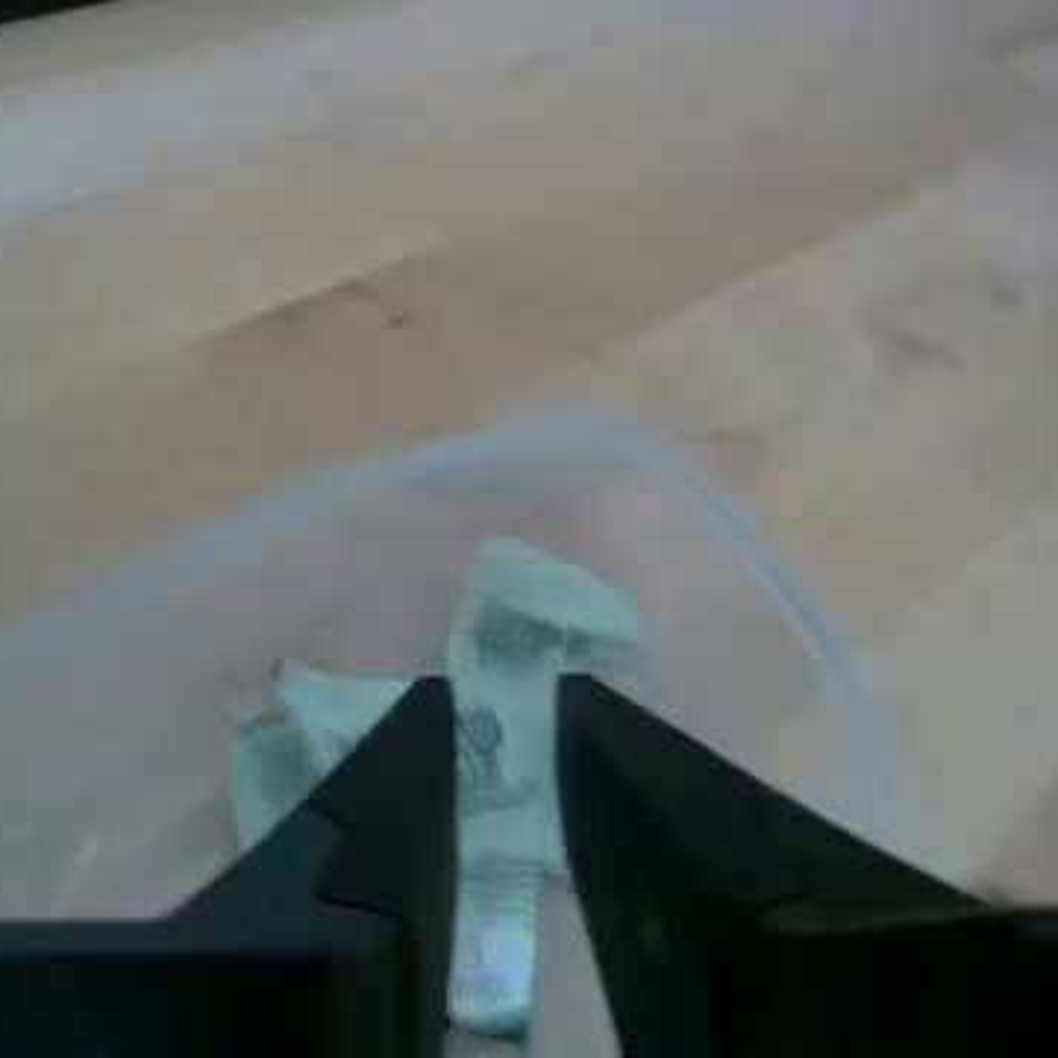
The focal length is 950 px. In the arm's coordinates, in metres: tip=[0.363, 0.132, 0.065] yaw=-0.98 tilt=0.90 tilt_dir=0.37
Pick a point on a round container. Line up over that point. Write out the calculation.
Round container: at (39, 809)
Spot straight below the gripper: (359, 840)
Error right in the picture ≈ -0.055 m
Error up in the picture ≈ 0.002 m
Picture right, in the arm's axes = (cos(yaw), sin(yaw)) = (cos(-0.98), sin(-0.98)) = (0.557, -0.830)
Picture up, in the arm's axes = (-sin(yaw), cos(yaw)) = (0.830, 0.557)
Move = error right × picture right + error up × picture up = -0.055 × (0.557, -0.830) + 0.002 × (0.830, 0.557) = (-0.029, 0.047) m
New position = tip + move = (0.363, 0.132) + (-0.029, 0.047) = (0.334, 0.179) m
Length of the move = √((-0.029)² + 0.047²) = 0.055 m
Lined up before the move (within 0.02 m)? 0.055 ≥ 0.02, so no
